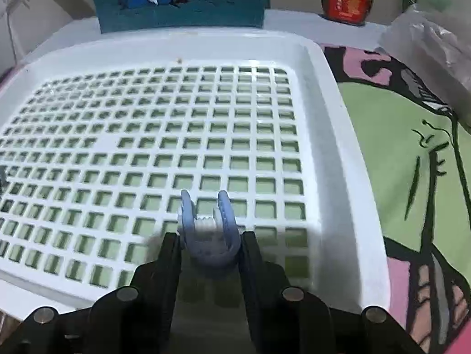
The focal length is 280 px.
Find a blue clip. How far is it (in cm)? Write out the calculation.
Position in the image: (211, 241)
Opposite edges: (179, 230), (238, 230)
Apparent size = 238 - 179 = 59 px
Real size ≈ 2.5 cm
Depth = focal length · real size / apparent size = 280 · 2.5 / 59 = 11.9 cm
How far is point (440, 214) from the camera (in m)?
0.132
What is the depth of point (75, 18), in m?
0.525
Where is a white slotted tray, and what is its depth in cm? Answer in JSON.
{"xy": [97, 132], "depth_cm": 19.7}
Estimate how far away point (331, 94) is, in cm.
16.4
